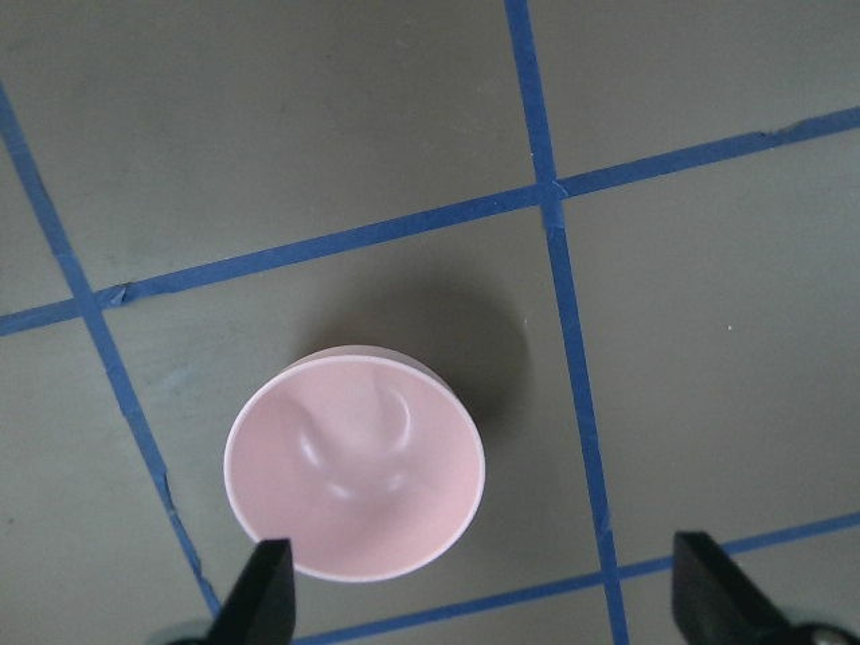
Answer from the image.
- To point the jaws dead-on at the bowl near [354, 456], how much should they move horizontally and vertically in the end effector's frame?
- To line the gripper up with the bowl near [354, 456] in its own frame, it should move 5.6 cm left and 3.2 cm down.
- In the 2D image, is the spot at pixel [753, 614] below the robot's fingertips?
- Yes.
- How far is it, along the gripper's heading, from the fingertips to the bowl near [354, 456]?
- In the gripper's forward direction, the gap from the tips to the bowl near [354, 456] measures 17.6 cm.
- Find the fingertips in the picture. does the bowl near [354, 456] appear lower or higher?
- The bowl near [354, 456] is higher in the picture.
